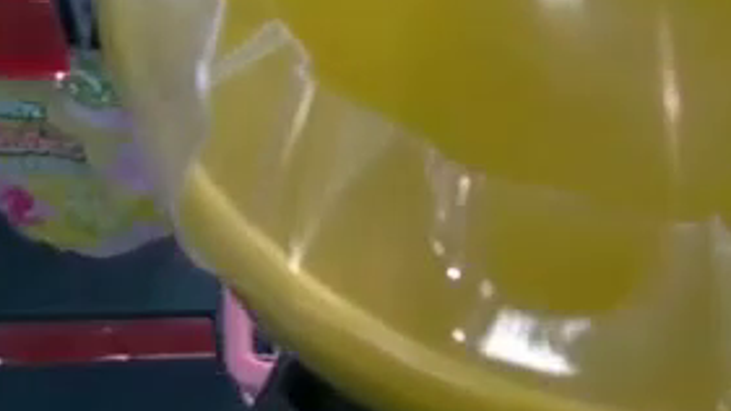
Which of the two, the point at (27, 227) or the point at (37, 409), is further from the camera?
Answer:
point at (37, 409)
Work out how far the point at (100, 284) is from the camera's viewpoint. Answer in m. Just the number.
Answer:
0.735
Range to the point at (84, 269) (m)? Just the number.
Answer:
0.740
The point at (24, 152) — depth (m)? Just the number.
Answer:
0.651
